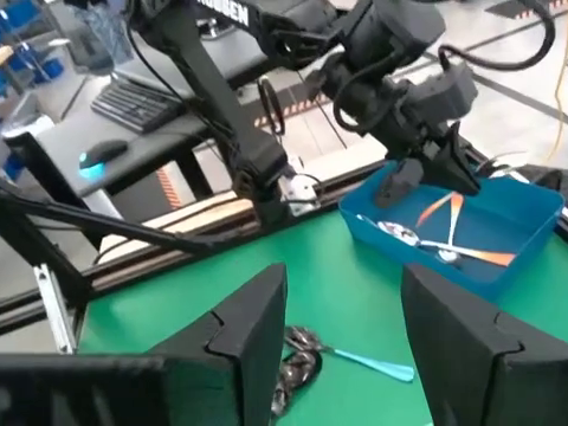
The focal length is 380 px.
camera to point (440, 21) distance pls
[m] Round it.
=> 0.34
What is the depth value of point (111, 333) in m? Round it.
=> 0.61
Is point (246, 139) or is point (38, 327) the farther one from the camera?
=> point (38, 327)
